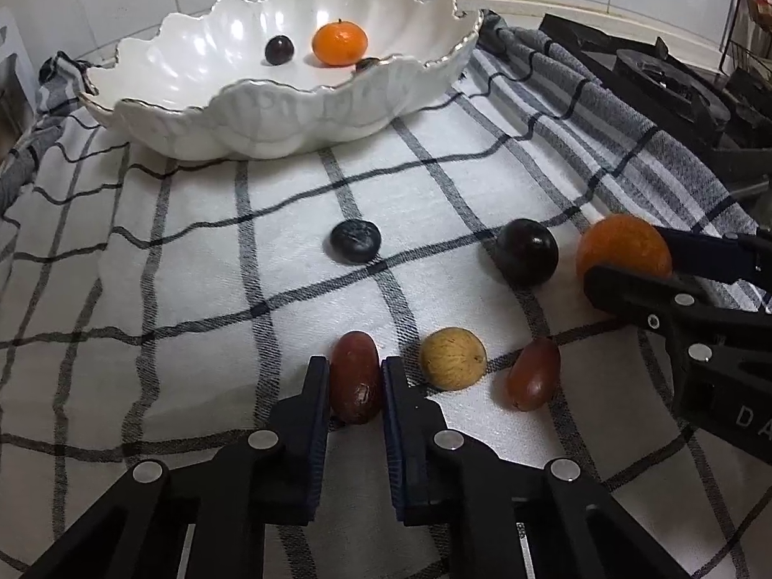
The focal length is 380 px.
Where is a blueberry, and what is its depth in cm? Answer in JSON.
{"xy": [354, 240], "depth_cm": 16.0}
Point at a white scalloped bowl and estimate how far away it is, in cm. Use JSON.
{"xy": [266, 120], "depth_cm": 15.6}
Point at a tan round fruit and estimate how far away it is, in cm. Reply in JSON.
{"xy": [451, 359], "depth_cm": 11.6}
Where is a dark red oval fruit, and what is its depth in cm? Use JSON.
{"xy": [354, 387], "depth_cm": 11.5}
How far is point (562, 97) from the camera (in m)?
0.231
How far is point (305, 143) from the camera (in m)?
0.194
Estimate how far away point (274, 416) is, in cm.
8.9
